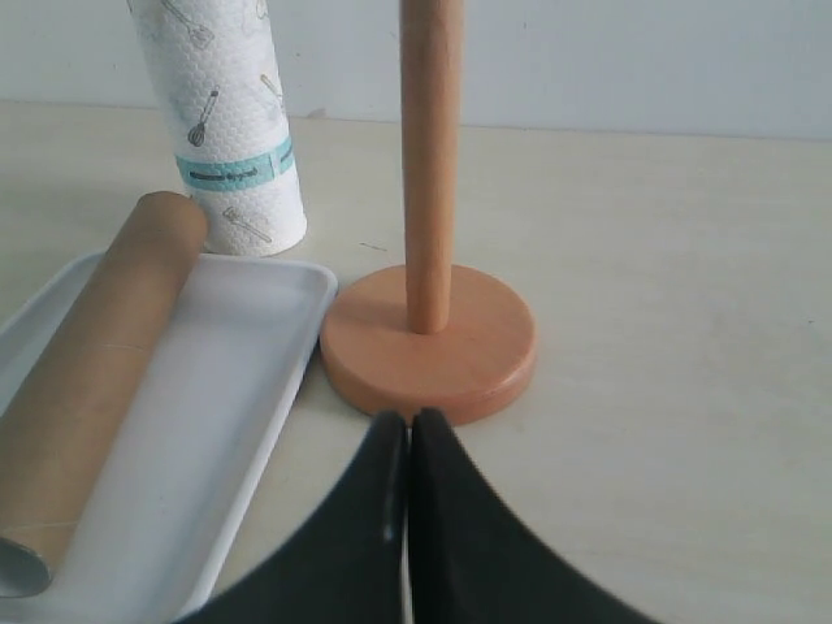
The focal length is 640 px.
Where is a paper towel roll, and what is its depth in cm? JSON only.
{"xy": [229, 118], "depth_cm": 40.7}
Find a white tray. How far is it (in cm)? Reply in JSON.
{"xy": [221, 391], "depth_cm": 36.1}
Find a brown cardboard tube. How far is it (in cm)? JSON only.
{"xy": [91, 356], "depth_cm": 31.8}
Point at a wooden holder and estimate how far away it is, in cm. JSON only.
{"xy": [430, 325], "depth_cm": 36.3}
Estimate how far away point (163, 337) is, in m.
0.400
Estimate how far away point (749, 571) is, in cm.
27.2
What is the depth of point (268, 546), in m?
0.286
